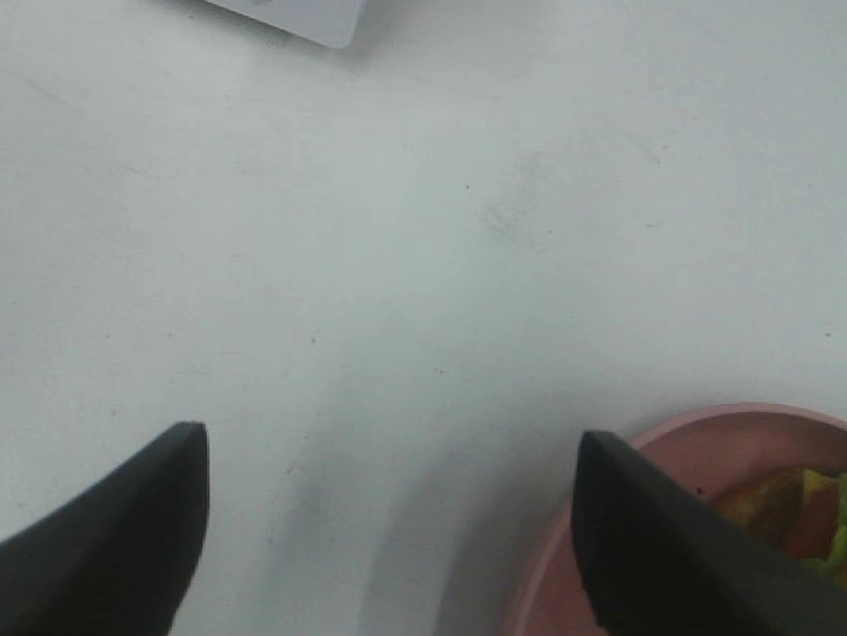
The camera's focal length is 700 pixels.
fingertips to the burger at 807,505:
right: 12.3 cm, down: 6.2 cm, forward: 7.2 cm
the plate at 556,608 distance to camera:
21.7 cm
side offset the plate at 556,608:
right: 5.0 cm
